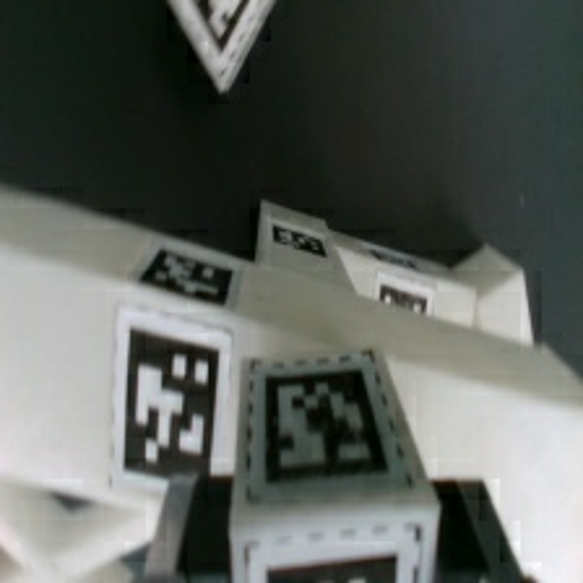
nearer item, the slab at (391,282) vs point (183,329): point (183,329)
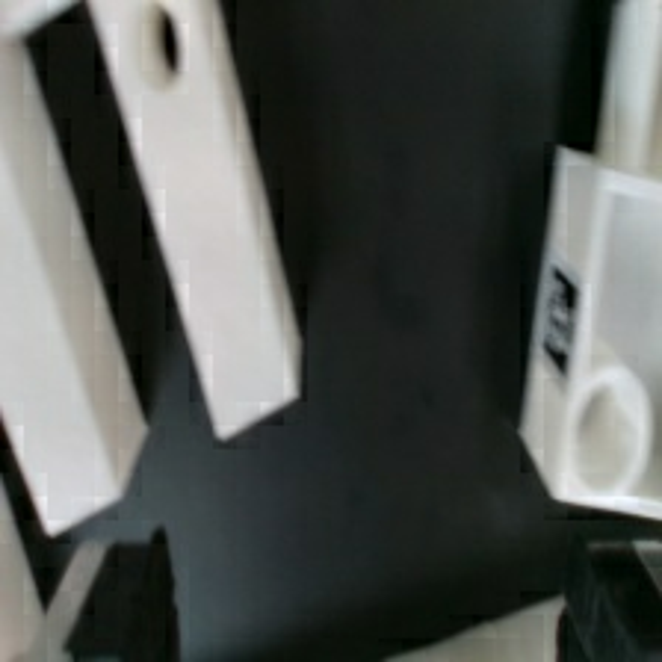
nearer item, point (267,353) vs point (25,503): point (267,353)
